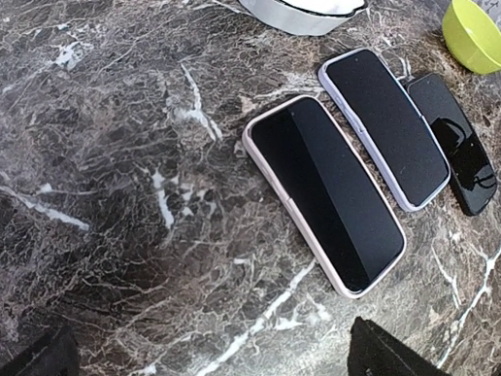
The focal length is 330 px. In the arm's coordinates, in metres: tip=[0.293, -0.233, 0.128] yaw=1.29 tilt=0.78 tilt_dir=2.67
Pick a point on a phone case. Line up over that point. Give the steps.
Phone case: pixel (263, 164)
Going straight down, the gripper lands at: (182, 314)
Gap right in the image ≈ 0.054 m
Gap up in the image ≈ 0.099 m
Image right, in the arm's axes = (cos(yaw), sin(yaw)) = (cos(1.29), sin(1.29)) = (0.277, 0.961)
Image up, in the arm's axes = (-sin(yaw), cos(yaw)) = (-0.961, 0.277)
Move = gap right × image right + gap up × image up = 0.054 × (0.277, 0.961) + 0.099 × (-0.961, 0.277) = (-0.080, 0.079) m
Target = tip + move = (0.293, -0.233) + (-0.080, 0.079) = (0.213, -0.154) m
Length of the move = √((-0.080)² + 0.079²) = 0.112 m
Lined up to begin with (within 0.02 m)? 0.112 ≥ 0.02, so no
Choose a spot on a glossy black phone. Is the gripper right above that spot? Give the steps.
Glossy black phone: pixel (474, 181)
Going straight down, the gripper lands at: (182, 314)
Gap right in the image ≈ 0.287 m
Gap up in the image ≈ 0.093 m
Image right, in the arm's axes = (cos(yaw), sin(yaw)) = (cos(1.29), sin(1.29)) = (0.277, 0.961)
Image up, in the arm's axes = (-sin(yaw), cos(yaw)) = (-0.961, 0.277)
Move = gap right × image right + gap up × image up = 0.287 × (0.277, 0.961) + 0.093 × (-0.961, 0.277) = (-0.010, 0.302) m
Target = tip + move = (0.293, -0.233) + (-0.010, 0.302) = (0.283, 0.069) m
Length of the move = √((-0.010)² + 0.302²) = 0.302 m
Lined up (within 0.02 m)? 0.302 ≥ 0.02, so no
